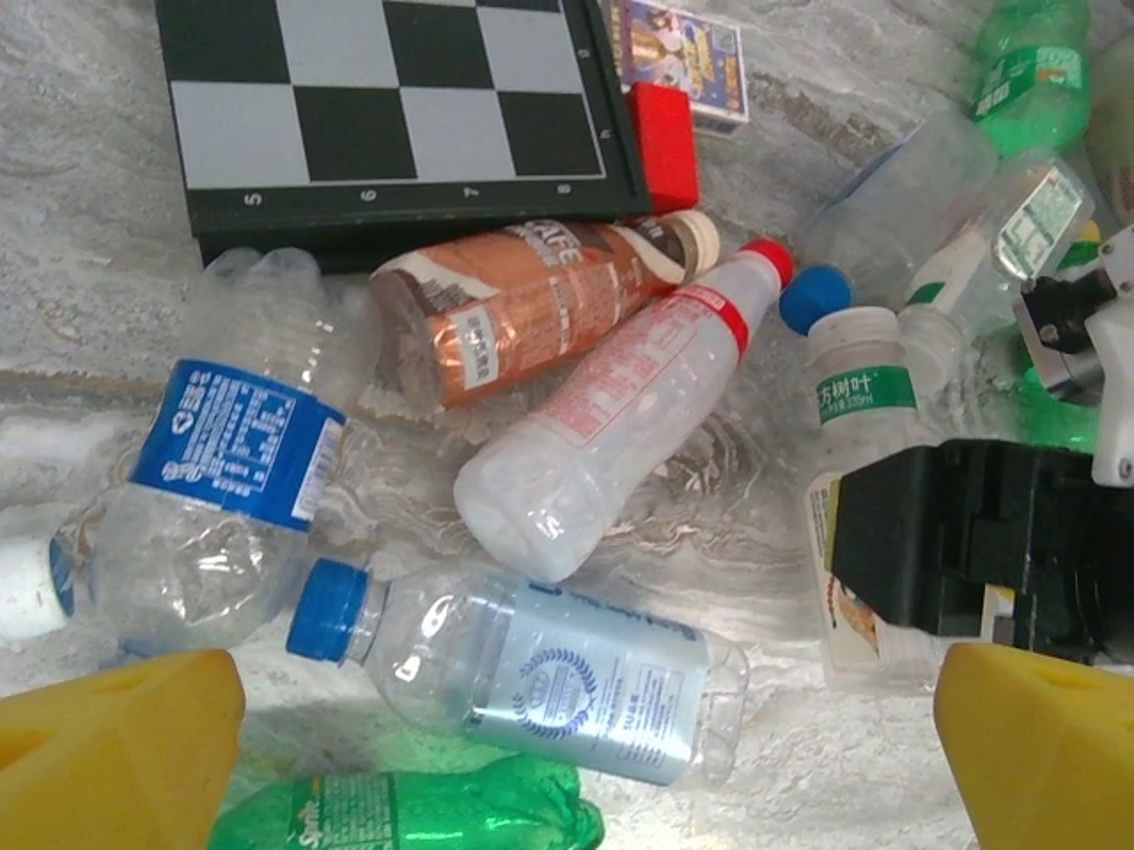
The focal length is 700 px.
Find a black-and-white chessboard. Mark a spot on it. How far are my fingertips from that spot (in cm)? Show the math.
Where the fingertips would meet: at (585, 687), depth ≈ 9.3 cm
Black-and-white chessboard: at (357, 131), depth ≈ 26.0 cm
Forward = object depth - fingertip depth = 26.0 - 9.3 = 16.7 cm
Right of the fingertips ≈ -8.4 cm
Down from the fingertips ≈ -14.6 cm
Distance = √(forward² + right² + down²) = √(16.7² + (-8.4)² + (-14.6)²) = 23.7 cm
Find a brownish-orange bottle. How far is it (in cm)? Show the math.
Pixel: (489, 309)
Edges: (528, 224), (564, 359)
Size in the image = √((564 - 528)² + (359 - 224)²) = 140 px
Real size ≈ 5.3 cm
Depth = focal length × real size / size in the image = 700 × 5.3 / 140 = 26.5 cm
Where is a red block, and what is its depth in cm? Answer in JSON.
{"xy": [660, 107], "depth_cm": 33.1}
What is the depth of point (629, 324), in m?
0.28
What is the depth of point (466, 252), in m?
0.25
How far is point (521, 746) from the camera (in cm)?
22.7
